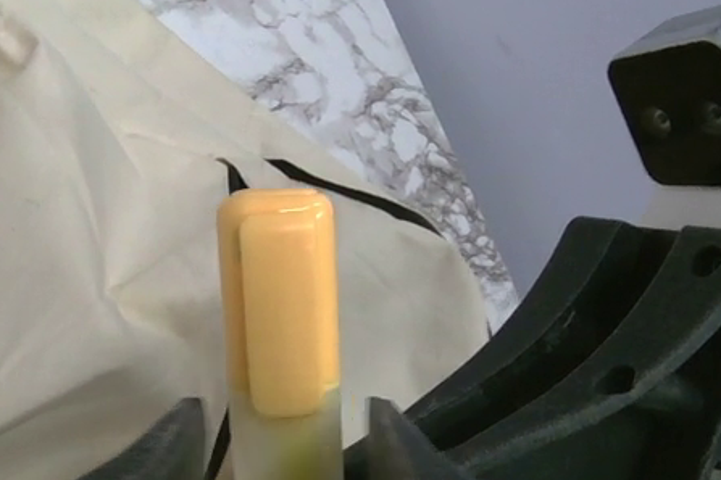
1. Where is the orange-capped highlighter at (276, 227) left-right relative to the gripper fingers, and how far? I need it in centimetres.
0.1 centimetres left.
2. How much further along its pointing direction must the tool tip go to reach the level of the orange-capped highlighter? I need it in centimetres.
Approximately 2.0 centimetres.
